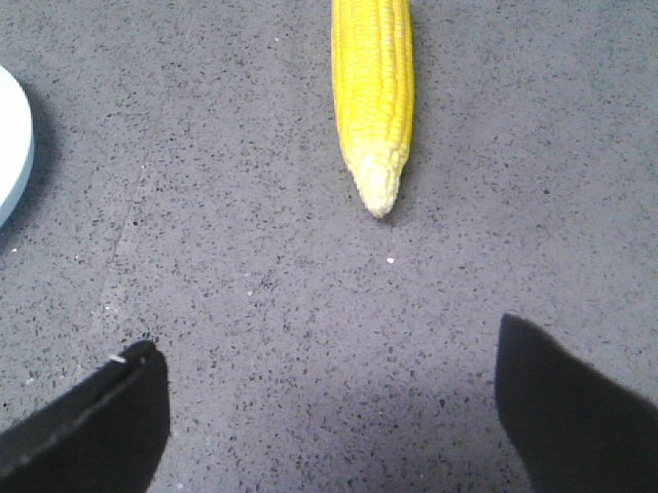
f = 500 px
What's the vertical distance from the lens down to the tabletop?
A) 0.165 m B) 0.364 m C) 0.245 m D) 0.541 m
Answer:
C
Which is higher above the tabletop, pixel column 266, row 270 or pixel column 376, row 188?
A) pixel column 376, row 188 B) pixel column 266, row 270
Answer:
A
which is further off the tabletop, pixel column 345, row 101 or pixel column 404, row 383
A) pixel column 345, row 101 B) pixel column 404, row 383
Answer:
A
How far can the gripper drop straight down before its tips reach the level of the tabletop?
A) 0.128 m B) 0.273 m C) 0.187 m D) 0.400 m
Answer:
A
